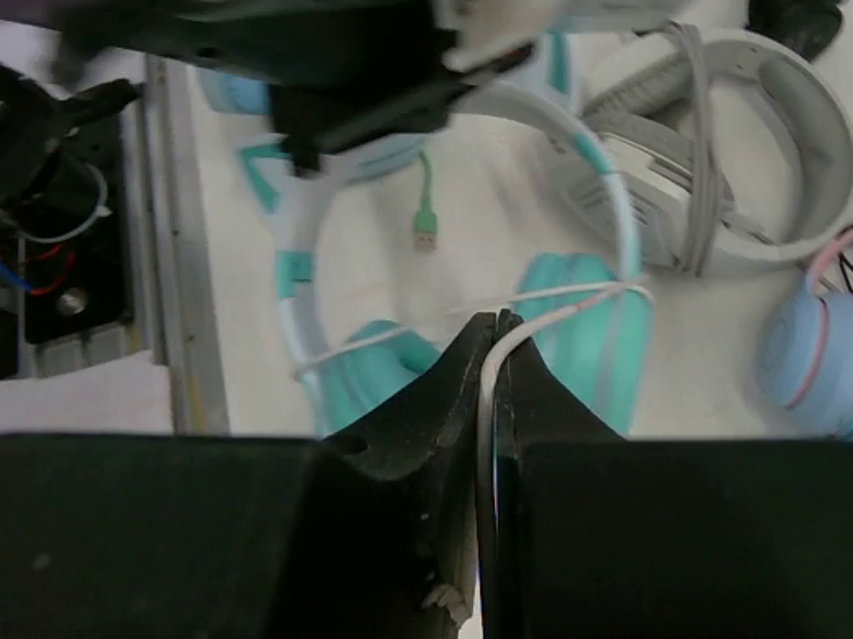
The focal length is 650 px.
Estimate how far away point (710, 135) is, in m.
0.38
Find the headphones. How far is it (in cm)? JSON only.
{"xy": [829, 363], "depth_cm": 34.1}
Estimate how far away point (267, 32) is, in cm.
15.9
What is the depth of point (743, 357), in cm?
41.9
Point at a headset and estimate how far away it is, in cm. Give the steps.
Pixel: (640, 92)
Endpoints: (687, 53), (780, 266)
Apparent span = √((780 − 687)² + (266 − 53)²) = 232 px
Real span ≈ 14.3 cm
Depth = focal length × real span / apparent span = 650 × 14.3 / 232 = 40.1 cm
